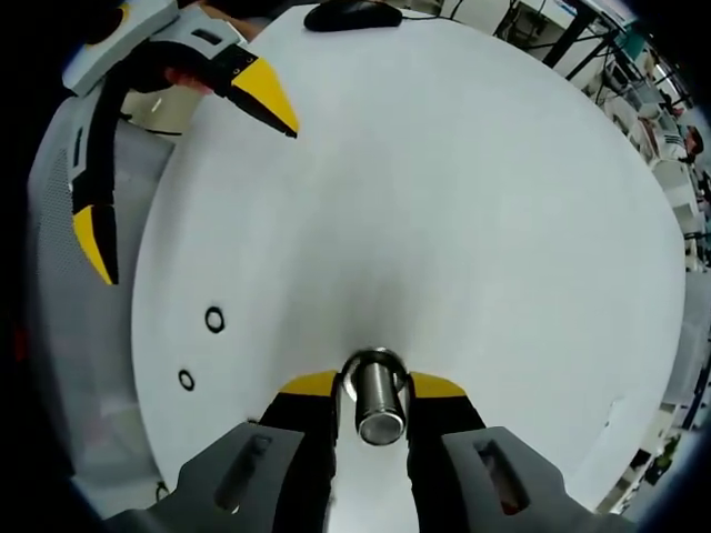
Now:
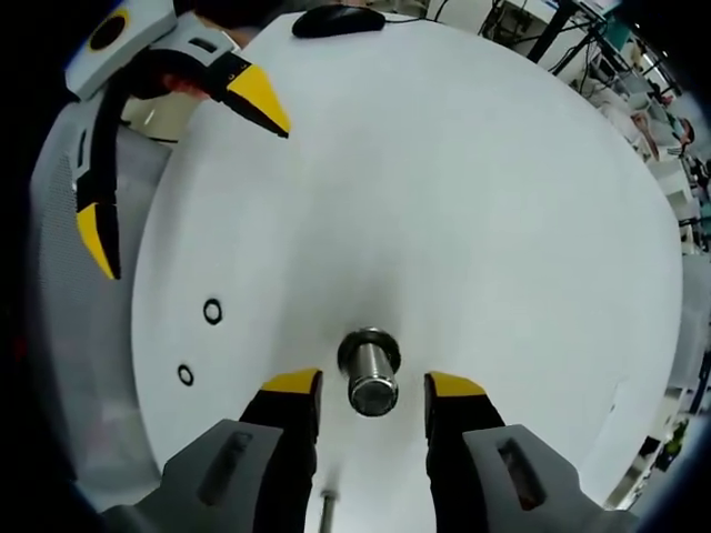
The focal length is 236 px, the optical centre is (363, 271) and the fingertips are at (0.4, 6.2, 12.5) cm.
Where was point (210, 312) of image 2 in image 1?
[212, 321]
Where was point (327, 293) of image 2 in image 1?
[332, 302]
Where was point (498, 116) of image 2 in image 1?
[510, 119]
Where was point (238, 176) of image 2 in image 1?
[242, 175]
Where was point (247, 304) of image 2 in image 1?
[250, 313]
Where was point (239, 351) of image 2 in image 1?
[241, 359]
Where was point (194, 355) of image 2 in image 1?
[196, 361]
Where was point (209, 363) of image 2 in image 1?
[210, 370]
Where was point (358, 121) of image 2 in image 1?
[369, 120]
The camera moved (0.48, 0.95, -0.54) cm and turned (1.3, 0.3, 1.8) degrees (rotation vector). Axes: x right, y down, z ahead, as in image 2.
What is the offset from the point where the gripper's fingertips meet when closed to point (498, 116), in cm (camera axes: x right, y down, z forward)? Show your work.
Match in image 1: (510, 119)
Lens distortion: too large to triangulate
Estimated depth ≈ 16.7 cm
Right of the camera ≈ 13.4 cm
Down from the camera ≈ -15.5 cm
From the fingertips = (right, down, depth) − fingertips = (13.4, -15.5, 16.7) − (0.4, 6.2, 12.5) = (13.0, -21.7, 4.2) cm
Would closing now pinch that exact spot? no
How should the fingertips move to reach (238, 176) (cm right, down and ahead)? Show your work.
Match in image 1: (242, 175)
Lens distortion: too large to triangulate
Estimated depth ≈ 15.9 cm
Right of the camera ≈ -10.0 cm
Down from the camera ≈ -7.7 cm
From the fingertips = (right, down, depth) − fingertips = (-10.0, -7.7, 15.9) − (0.4, 6.2, 12.5) = (-10.4, -13.9, 3.4) cm
Would closing now pinch that exact spot? no
